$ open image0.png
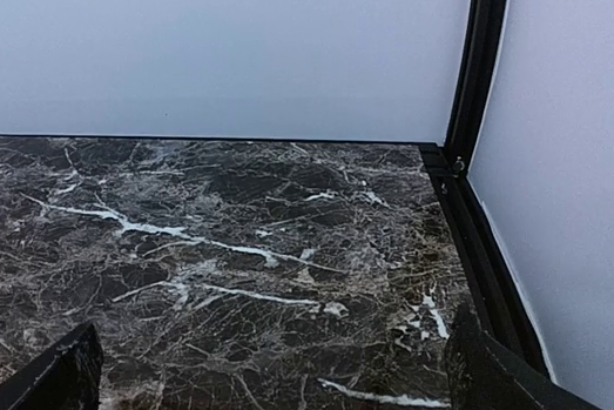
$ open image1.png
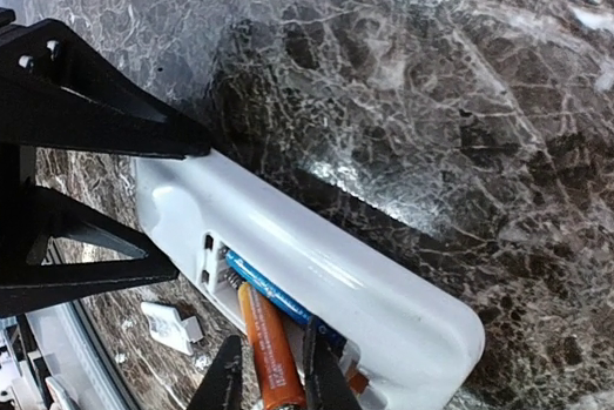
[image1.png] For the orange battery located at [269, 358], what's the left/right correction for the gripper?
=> 0.1 cm left
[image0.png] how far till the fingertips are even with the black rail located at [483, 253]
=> 17.4 cm
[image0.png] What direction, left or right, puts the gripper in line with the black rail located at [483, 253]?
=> right
